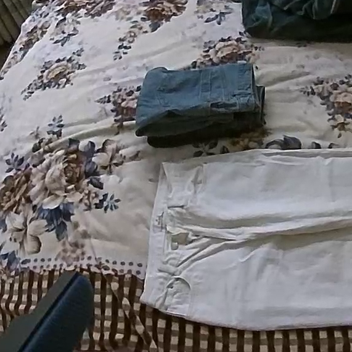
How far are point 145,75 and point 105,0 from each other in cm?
55.2

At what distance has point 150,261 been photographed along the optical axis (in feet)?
2.670

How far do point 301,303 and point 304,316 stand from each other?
0.027m

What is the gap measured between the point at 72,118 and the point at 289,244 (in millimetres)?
724

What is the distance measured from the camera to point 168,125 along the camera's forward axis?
3.006 feet

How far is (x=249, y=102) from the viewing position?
89.1 cm

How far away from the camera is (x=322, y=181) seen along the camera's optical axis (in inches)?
32.02

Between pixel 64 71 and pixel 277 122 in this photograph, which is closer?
pixel 277 122

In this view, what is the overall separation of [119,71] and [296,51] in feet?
1.827

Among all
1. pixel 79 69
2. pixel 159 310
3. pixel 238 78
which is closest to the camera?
pixel 159 310

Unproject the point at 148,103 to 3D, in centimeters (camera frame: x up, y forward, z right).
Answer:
(18.4, 95.9, -7.2)

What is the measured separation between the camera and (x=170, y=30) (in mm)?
1237

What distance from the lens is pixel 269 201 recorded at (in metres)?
0.815

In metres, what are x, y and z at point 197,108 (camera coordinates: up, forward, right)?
(0.162, 0.899, 0.050)

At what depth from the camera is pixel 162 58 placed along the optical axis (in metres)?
1.163

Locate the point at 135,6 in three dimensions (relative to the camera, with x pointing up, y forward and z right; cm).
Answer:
(65.1, 136.5, -17.6)

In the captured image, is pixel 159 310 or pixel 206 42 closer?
pixel 159 310

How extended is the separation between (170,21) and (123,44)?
0.185 m

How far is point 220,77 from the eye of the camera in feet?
3.216

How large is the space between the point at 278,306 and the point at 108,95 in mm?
771

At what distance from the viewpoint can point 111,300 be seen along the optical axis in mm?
784

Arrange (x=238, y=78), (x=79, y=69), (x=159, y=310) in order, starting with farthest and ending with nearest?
(x=79, y=69), (x=238, y=78), (x=159, y=310)

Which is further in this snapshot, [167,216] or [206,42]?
[206,42]
